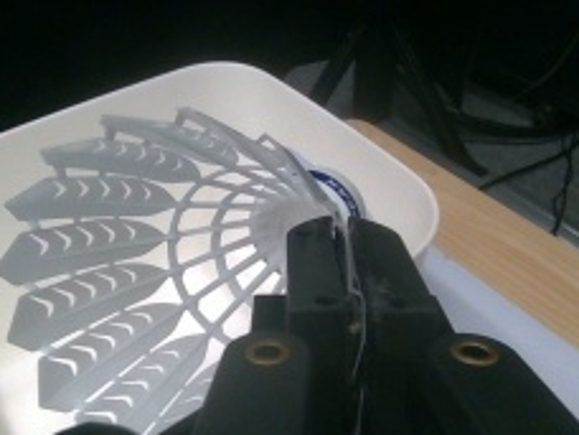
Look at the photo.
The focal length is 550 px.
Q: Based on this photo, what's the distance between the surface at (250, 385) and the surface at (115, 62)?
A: Roughly 1.3 metres.
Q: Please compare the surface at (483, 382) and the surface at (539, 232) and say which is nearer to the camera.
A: The surface at (483, 382).
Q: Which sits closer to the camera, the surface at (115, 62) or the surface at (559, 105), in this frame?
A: The surface at (115, 62).
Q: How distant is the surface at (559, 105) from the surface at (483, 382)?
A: Roughly 1.7 metres.
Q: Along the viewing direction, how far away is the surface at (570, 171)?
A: Roughly 1.5 metres.
